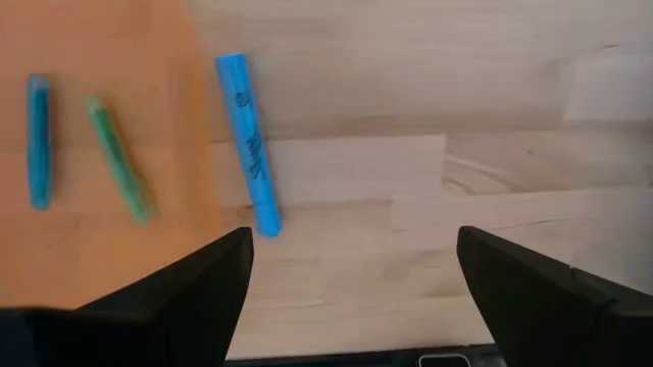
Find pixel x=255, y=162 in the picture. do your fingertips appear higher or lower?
Lower

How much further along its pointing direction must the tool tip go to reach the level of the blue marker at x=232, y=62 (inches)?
Around 4.1 inches

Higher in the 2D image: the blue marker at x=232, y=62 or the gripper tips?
The blue marker at x=232, y=62

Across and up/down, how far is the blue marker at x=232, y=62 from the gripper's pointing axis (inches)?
2.6 inches left; 2.3 inches up

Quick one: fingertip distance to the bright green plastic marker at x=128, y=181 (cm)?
Around 18.9 centimeters

